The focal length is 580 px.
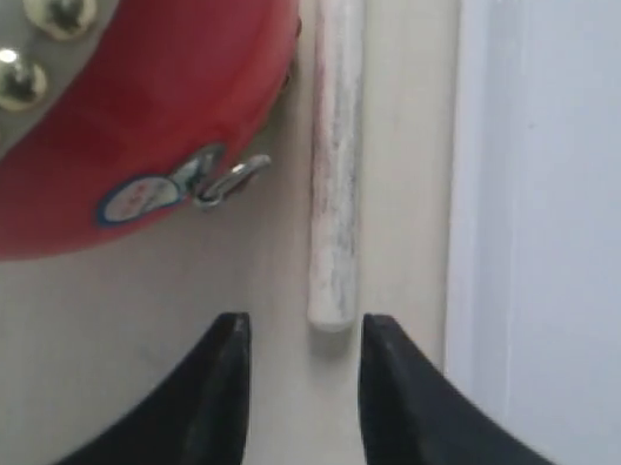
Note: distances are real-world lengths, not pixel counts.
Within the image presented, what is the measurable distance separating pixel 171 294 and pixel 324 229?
5.5cm

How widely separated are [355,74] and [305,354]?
86 millimetres

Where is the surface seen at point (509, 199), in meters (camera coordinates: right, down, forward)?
(0.055, -0.009, 0.161)

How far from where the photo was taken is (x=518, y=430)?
162 mm

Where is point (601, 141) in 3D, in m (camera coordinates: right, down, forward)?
(0.078, -0.024, 0.156)

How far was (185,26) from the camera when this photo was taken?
3.93 inches

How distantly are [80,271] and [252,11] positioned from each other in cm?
11.9

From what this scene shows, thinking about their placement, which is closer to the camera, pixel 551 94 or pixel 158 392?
pixel 158 392

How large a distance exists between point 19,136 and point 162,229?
98 mm

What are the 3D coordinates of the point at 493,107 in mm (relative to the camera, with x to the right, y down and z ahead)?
(51, -35, 161)

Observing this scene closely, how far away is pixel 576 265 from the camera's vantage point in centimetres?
15.8

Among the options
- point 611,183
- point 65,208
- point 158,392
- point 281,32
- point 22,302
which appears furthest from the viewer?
point 22,302

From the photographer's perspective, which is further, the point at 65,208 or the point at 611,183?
the point at 611,183

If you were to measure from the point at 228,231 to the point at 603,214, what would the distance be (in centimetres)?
10.7

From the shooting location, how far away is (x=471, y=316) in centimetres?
16.1

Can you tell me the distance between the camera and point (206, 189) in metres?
0.127

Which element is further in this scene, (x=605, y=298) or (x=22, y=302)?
(x=22, y=302)

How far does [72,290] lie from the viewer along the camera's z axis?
0.645ft

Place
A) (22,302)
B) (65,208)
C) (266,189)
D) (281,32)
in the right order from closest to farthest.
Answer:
(65,208)
(281,32)
(266,189)
(22,302)

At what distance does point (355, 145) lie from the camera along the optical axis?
17.1cm

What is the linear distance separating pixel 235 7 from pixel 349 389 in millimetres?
113

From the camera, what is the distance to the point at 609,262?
15.6 cm

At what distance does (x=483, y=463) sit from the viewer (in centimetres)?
7.0
